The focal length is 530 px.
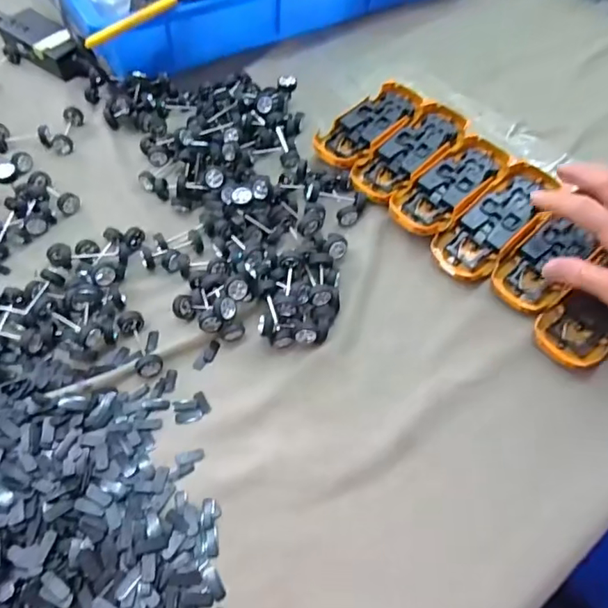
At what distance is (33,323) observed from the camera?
0.41m

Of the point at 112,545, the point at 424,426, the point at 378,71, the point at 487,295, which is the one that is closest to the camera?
the point at 112,545

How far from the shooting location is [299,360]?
420 mm

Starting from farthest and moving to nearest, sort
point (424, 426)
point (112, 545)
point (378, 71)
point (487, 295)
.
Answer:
1. point (378, 71)
2. point (487, 295)
3. point (424, 426)
4. point (112, 545)

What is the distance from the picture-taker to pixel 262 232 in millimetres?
473

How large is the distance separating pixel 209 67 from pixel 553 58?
412 millimetres

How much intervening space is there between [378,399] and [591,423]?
154 millimetres

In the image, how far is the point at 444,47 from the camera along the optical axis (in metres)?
0.64

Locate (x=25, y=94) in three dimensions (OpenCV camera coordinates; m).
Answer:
(-0.317, -0.238, 0.598)

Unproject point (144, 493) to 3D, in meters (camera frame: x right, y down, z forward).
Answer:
(-0.108, 0.128, 0.355)

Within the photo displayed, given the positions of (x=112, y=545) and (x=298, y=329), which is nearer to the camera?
(x=112, y=545)

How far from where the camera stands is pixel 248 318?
43.1 cm

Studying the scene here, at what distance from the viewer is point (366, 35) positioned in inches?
25.24

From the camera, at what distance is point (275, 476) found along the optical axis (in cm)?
36.6

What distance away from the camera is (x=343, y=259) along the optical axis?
46.2 centimetres

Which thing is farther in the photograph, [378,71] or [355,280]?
[378,71]

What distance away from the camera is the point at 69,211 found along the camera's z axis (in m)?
0.49

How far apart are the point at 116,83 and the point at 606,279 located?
1.633ft

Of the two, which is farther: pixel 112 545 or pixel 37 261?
pixel 37 261

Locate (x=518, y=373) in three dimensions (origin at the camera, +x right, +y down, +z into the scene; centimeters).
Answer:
(16.6, 5.4, 40.6)

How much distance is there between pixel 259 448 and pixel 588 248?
1.039 feet

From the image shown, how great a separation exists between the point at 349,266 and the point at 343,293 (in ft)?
0.09

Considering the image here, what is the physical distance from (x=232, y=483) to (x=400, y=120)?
0.38m
